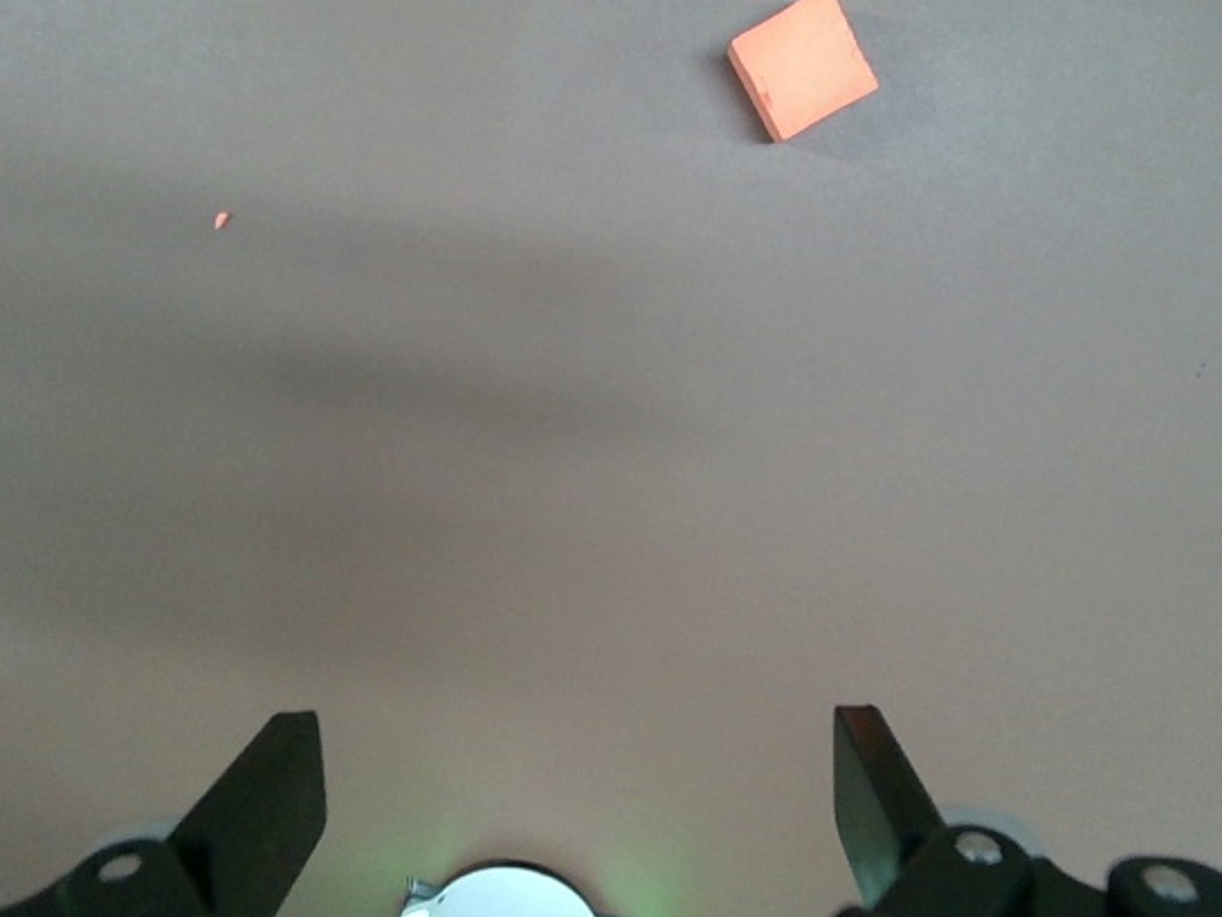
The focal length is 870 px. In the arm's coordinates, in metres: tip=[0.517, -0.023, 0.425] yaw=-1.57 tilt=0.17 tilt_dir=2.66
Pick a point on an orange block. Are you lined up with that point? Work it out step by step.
Orange block: at (803, 68)
Where the gripper would land: (664, 322)
Error right in the picture ≈ 0.081 m
Error up in the picture ≈ 0.155 m
Picture right, in the arm's axes = (cos(yaw), sin(yaw)) = (cos(-1.57), sin(-1.57)) = (0.001, -1.000)
Picture up, in the arm's axes = (-sin(yaw), cos(yaw)) = (1.000, 0.001)
Move = error right · picture right + error up · picture up = 0.081 · (0.001, -1.000) + 0.155 · (1.000, 0.001) = (0.155, -0.081) m
New position = tip + move = (0.517, -0.023) + (0.155, -0.081) = (0.672, -0.104) m
Distance to move = √(0.155² + (-0.081)²) = 0.175 m
Lined up (within 0.02 m)? 0.175 ≥ 0.02, so no
